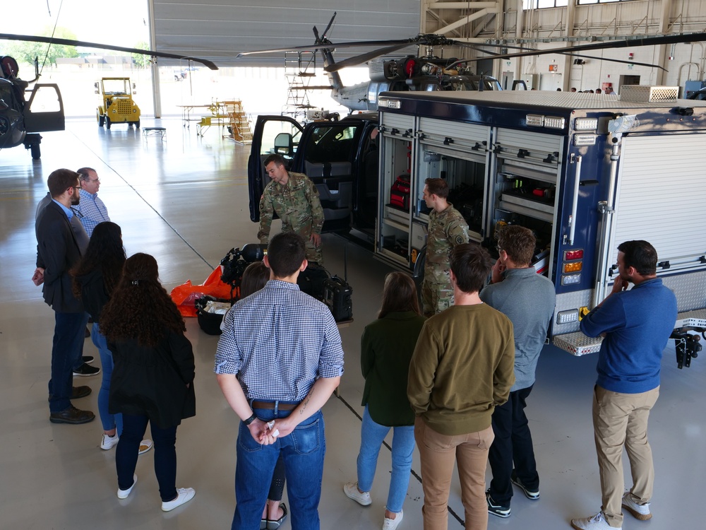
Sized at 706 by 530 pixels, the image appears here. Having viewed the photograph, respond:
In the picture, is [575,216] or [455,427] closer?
[455,427]

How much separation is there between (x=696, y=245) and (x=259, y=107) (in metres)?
28.6

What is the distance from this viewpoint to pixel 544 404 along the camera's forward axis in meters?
5.04

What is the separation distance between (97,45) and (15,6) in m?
23.8

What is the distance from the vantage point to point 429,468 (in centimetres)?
303

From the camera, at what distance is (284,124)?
81.6 feet

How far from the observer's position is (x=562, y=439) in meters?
4.55

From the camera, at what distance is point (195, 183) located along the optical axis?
46.2ft

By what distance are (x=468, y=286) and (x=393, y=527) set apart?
5.03ft

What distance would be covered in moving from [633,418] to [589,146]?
206cm

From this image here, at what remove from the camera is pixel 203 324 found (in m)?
6.30

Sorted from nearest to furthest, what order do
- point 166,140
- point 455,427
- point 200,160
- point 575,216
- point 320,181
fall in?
point 455,427
point 575,216
point 320,181
point 200,160
point 166,140

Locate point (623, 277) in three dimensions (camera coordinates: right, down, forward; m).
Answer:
(1.42, 0.06, 3.45)

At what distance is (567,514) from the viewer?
376cm

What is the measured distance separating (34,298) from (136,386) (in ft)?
15.0

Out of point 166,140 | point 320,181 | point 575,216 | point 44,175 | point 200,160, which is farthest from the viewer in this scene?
point 166,140

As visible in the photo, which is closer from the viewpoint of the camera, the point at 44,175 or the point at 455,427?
the point at 455,427

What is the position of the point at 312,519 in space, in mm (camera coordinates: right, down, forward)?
(-186, 1162, 3014)

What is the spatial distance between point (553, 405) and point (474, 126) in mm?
2420

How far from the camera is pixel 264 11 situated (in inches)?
1019

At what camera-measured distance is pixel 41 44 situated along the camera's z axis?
32969 millimetres

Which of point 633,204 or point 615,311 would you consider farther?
point 633,204

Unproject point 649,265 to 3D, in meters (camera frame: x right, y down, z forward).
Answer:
(1.50, 0.00, 3.32)
